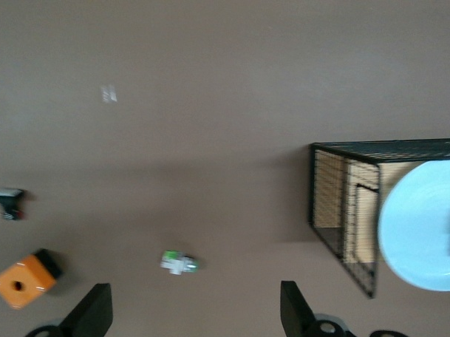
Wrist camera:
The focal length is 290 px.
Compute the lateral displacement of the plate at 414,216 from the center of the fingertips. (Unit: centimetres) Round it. Should be 27 cm right.
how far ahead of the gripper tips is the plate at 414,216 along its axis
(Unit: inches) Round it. Close to 8 in.
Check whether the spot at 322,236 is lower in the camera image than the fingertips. No.
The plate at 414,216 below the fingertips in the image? No.
